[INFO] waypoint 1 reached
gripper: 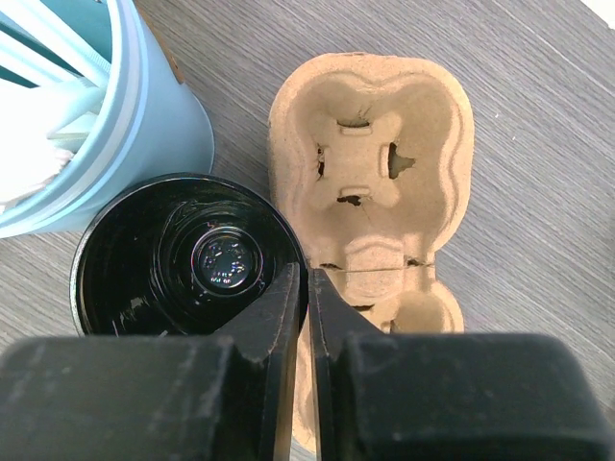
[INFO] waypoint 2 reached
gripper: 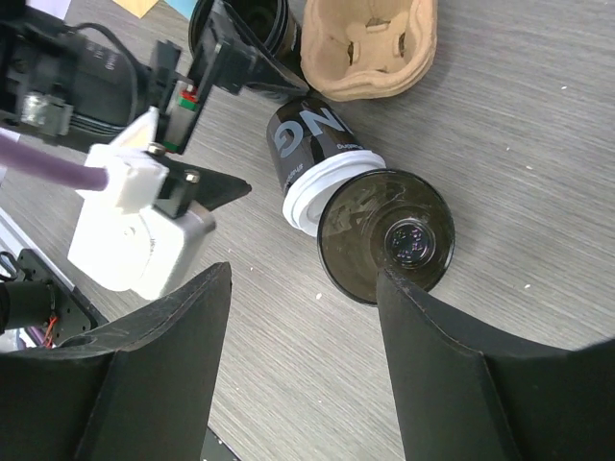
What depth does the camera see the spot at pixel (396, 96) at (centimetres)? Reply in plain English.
About 33.9 centimeters from the camera.

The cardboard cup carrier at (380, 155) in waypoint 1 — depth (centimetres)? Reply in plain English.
23.0 centimeters, roughly.

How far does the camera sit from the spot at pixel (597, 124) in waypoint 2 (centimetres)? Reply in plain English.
The depth is 27.1 centimeters.

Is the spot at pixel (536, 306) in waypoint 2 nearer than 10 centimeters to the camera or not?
No.

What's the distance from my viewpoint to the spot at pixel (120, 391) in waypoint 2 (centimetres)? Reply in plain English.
It's roughly 6.3 centimeters from the lens.

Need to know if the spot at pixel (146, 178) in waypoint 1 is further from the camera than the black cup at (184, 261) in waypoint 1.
No.

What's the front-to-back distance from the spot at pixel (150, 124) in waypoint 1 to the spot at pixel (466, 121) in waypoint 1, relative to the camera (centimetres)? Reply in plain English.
Roughly 5.1 centimeters farther from the camera.

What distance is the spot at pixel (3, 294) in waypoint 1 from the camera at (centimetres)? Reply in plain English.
24.6 centimeters from the camera.

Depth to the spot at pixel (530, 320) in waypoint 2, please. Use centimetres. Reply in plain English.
The camera is 27.9 centimeters from the spot at pixel (530, 320) in waypoint 2.

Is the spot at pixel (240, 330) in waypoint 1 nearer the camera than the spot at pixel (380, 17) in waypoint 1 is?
Yes.

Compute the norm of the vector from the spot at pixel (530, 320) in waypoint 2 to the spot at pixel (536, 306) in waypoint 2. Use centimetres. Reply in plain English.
About 1.1 centimeters.

